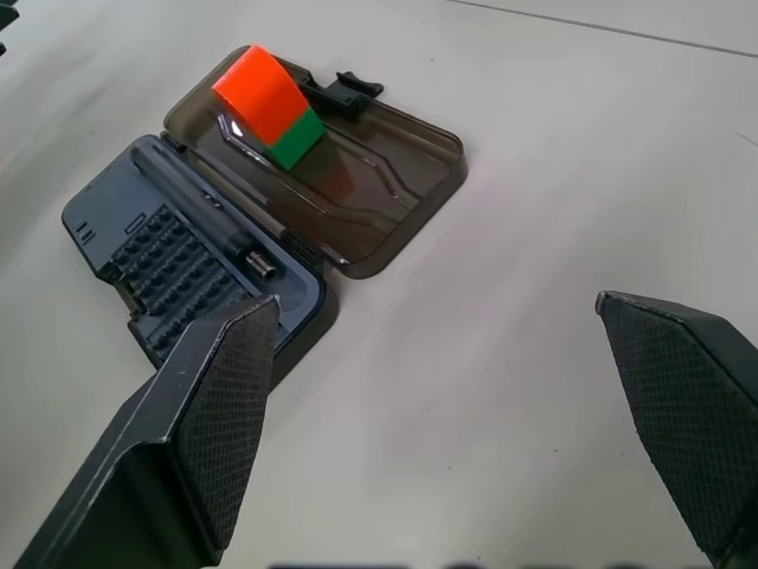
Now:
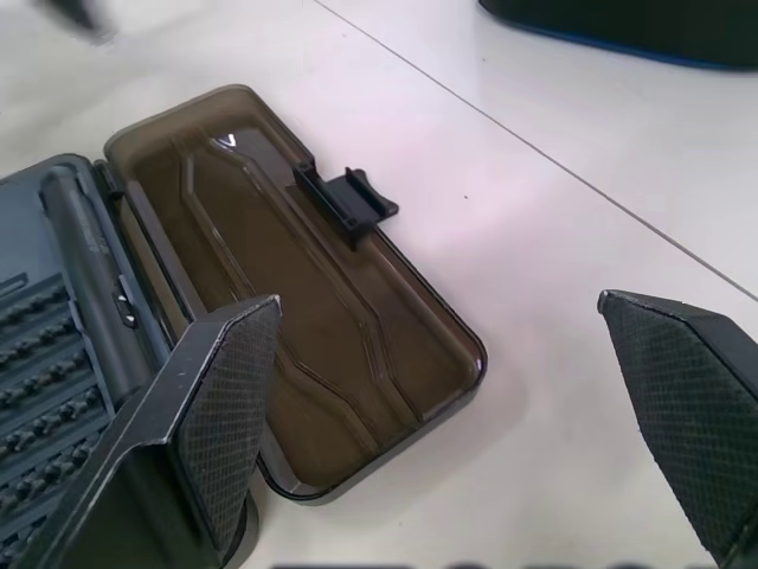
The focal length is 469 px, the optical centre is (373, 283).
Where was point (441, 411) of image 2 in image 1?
[442, 197]
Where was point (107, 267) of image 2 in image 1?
[191, 185]
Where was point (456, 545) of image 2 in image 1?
[472, 271]
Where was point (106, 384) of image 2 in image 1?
[216, 248]
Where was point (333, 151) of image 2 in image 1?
[326, 70]
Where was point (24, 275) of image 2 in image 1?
[142, 213]
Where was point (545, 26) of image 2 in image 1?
out of view
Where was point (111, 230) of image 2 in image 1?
[187, 166]
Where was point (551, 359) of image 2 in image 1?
[520, 144]
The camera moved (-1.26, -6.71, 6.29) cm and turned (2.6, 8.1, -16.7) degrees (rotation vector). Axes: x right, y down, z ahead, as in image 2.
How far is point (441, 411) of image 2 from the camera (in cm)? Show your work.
In image 1: (442, 197)
Lens distortion: small
With the camera's turn undone = (442, 197) rotated by (-2.6, -8.1, 16.7) degrees = (394, 233)
Shift in y = 233 − 411 = -178 px
Pixels from centre = 233 − 283 = -50 px
Depth = (focal length × move down − pixels from centre × move ahead) ÷ shift = (469 × (-6.71) − (-50) × 6.29) ÷ (-178) = (-3146.99 − (-314.5)) ÷ (-178) = -2832.49 ÷ (-178) = 15.9 cm
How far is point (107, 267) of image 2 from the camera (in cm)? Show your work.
In image 1: (191, 185)
Lens distortion: small
With the camera's turn undone = (191, 185) rotated by (-2.6, -8.1, 16.7) degrees = (149, 141)
Shift in y = 141 − 267 = -126 px
Pixels from centre = 141 − 283 = -142 px
Depth = (focal length × move down − pixels from centre × move ahead) ÷ shift = (469 × (-6.71) − (-142) × 6.29) ÷ (-126) = (-3146.99 − (-893.18)) ÷ (-126) = -2253.81 ÷ (-126) = 17.9 cm
